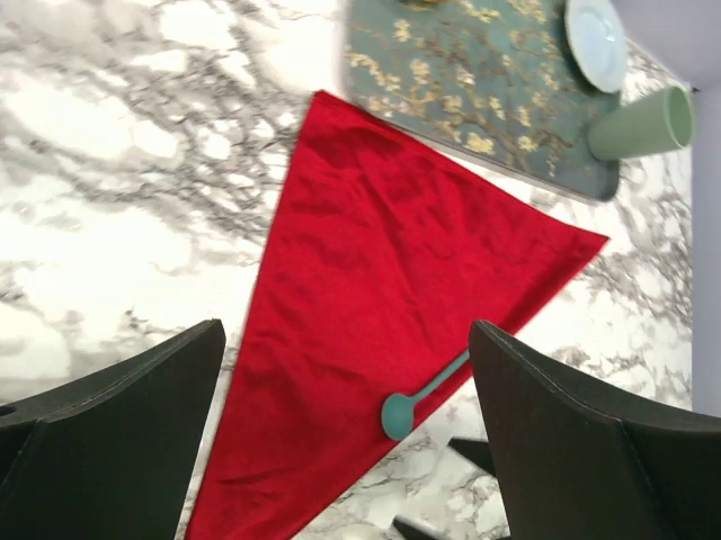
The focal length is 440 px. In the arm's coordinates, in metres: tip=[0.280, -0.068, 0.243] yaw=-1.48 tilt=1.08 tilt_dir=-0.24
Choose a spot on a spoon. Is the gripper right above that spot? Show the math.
Spoon: pixel (397, 415)
Spot straight below the gripper: (205, 326)
Offset right in the image: about 0.176 m
Offset up in the image: about -0.084 m
Image right, in the arm's axes = (cos(yaw), sin(yaw)) = (cos(-1.48), sin(-1.48)) = (0.091, -0.996)
Image up, in the arm's axes = (-sin(yaw), cos(yaw)) = (0.996, 0.091)
Move = offset right * image right + offset up * image up = 0.176 * (0.091, -0.996) + (-0.084) * (0.996, 0.091) = (-0.068, -0.183) m
New position = tip + move = (0.280, -0.068) + (-0.068, -0.183) = (0.212, -0.251) m
Distance to move = sqrt((-0.068)^2 + (-0.183)^2) = 0.195 m
Lined up (within 0.02 m)? 0.195 >= 0.02, so no
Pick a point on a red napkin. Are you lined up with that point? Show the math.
Red napkin: pixel (397, 248)
Spot straight below the gripper: (205, 326)
Offset right in the image: about 0.179 m
Offset up in the image: about 0.077 m
Image right, in the arm's axes = (cos(yaw), sin(yaw)) = (cos(-1.48), sin(-1.48)) = (0.091, -0.996)
Image up, in the arm's axes = (-sin(yaw), cos(yaw)) = (0.996, 0.091)
Move = offset right * image right + offset up * image up = 0.179 * (0.091, -0.996) + 0.077 * (0.996, 0.091) = (0.093, -0.171) m
New position = tip + move = (0.280, -0.068) + (0.093, -0.171) = (0.373, -0.239) m
Distance to move = sqrt(0.093^2 + (-0.171)^2) = 0.195 m
Lined up (within 0.02 m)? 0.195 >= 0.02, so no
